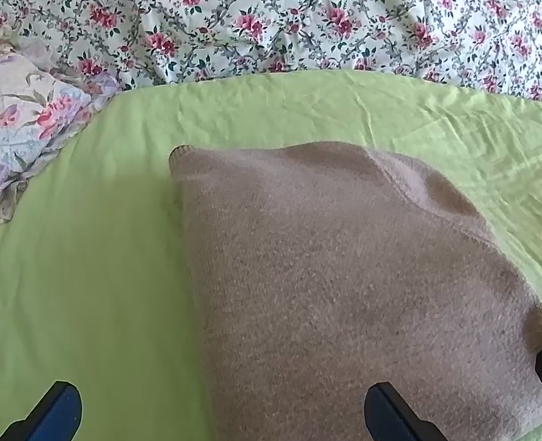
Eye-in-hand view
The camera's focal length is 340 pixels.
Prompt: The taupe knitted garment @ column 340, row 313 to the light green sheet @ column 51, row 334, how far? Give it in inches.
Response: 9.1 inches

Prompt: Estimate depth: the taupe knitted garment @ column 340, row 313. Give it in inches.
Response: 7.5 inches

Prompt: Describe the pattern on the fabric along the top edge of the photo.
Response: It has pink and red flowers with dark leafy stems on a white background.

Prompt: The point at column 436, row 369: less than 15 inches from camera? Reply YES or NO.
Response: YES

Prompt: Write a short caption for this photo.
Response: Taupe fabric laid on a green sheet

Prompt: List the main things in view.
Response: A brownish piece of fabric, a light green sheet, floral fabric along the top and left, and dark gripper tips at the edges.

